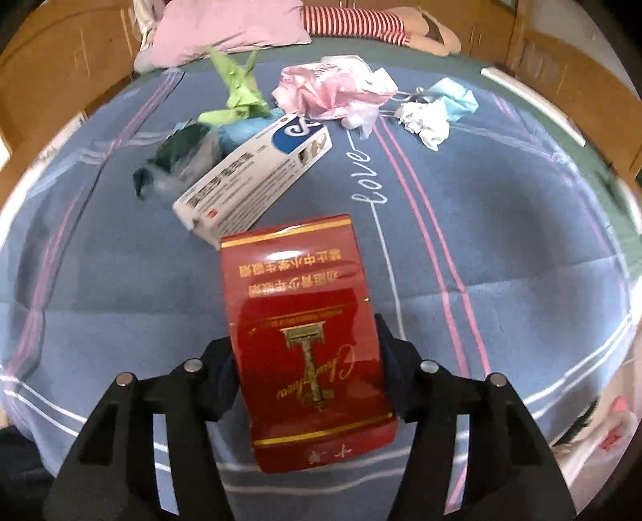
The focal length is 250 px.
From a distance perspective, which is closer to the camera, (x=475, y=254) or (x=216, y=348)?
(x=216, y=348)

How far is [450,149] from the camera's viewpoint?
0.694 feet

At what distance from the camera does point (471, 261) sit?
5.57 inches

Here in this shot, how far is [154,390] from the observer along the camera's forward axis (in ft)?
0.205

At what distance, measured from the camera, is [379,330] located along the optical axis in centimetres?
9.8

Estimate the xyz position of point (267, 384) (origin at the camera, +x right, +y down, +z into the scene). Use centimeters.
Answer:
(-1.6, 4.7, 8.3)

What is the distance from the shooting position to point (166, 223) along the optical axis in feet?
0.524

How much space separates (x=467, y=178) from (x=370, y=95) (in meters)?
0.116

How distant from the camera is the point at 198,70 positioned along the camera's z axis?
41.1 centimetres

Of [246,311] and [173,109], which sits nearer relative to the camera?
[246,311]

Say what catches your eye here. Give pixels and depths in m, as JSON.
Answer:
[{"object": "red cigarette pack", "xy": [311, 344], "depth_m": 0.087}, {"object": "white medicine box", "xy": [257, 180], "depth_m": 0.148}]

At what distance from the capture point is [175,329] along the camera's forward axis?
0.392 feet

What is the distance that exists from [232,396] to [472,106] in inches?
13.74

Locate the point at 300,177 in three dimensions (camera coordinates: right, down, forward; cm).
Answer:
(-0.8, -6.2, 18.2)

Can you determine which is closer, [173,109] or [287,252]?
[287,252]

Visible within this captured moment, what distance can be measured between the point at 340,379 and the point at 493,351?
0.331ft

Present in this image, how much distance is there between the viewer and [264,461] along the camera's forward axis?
7.4cm

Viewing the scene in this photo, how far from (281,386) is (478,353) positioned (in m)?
0.110
